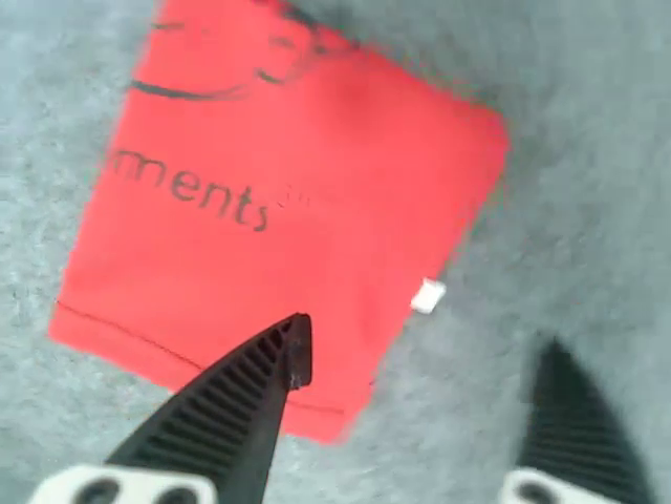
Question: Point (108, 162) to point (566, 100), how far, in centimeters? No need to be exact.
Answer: 20 cm

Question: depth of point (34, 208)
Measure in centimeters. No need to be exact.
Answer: 22 cm

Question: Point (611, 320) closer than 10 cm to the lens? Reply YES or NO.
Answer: NO

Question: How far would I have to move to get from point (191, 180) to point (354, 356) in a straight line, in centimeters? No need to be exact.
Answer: 11 cm

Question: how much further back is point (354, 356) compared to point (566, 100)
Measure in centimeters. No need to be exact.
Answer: 4 cm

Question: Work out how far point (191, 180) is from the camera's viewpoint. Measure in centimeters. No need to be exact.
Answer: 21 cm

